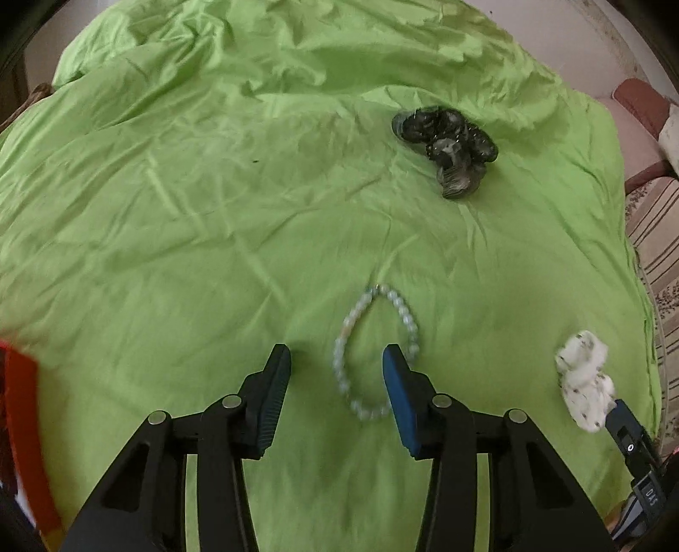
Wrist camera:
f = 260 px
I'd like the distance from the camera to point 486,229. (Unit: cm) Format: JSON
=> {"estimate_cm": 19.7}
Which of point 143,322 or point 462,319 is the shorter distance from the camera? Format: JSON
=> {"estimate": "point 143,322"}
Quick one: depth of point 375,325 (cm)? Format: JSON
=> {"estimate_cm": 13.5}
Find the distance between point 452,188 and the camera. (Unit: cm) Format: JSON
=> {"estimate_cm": 19.3}
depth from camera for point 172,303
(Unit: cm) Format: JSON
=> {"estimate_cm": 11.3}
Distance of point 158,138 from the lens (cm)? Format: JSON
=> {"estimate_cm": 16.5}
